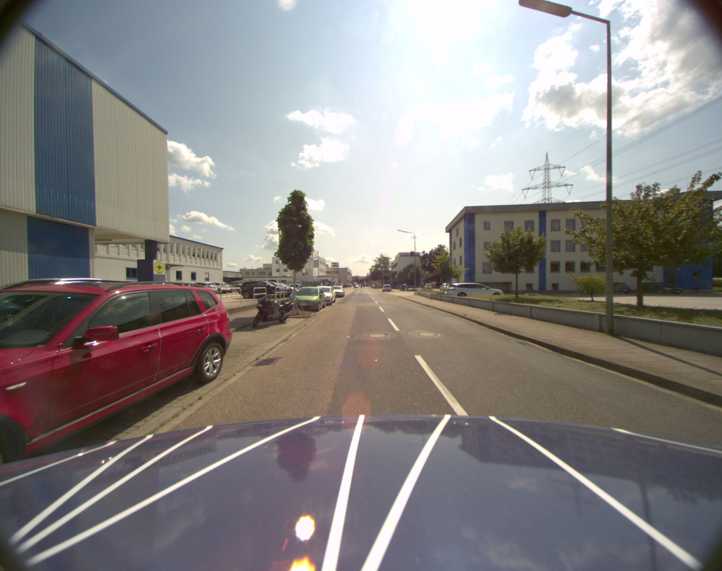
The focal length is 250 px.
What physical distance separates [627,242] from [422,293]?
18.4 m

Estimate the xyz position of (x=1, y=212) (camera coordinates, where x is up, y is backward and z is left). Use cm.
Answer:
(247, -823, 1170)

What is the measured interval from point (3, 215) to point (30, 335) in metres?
10.1

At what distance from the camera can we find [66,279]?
10.2m

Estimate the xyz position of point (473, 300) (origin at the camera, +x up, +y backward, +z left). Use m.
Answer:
(-0.74, -15.74, -6.90)

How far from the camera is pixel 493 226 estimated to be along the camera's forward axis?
37.3 metres

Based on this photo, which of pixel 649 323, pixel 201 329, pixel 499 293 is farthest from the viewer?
pixel 499 293

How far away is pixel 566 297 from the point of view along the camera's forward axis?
1013 centimetres

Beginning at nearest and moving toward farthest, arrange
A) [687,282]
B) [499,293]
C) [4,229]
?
1. [4,229]
2. [499,293]
3. [687,282]

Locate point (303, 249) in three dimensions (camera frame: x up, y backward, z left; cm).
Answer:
(193, -1254, 292)

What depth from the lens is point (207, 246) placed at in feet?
133

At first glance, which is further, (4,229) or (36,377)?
(4,229)

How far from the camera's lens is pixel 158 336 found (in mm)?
3274

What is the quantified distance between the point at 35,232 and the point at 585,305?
18964 millimetres

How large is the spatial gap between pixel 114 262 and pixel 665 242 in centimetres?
3901

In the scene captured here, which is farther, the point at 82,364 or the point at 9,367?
the point at 82,364

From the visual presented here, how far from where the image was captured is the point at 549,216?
120 feet

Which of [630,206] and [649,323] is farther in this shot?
[630,206]

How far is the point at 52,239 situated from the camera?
9.84 m

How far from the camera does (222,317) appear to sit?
491 centimetres

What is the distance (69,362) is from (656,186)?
48.8 feet

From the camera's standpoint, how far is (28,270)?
30.0 feet

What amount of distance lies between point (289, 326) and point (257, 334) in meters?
1.93
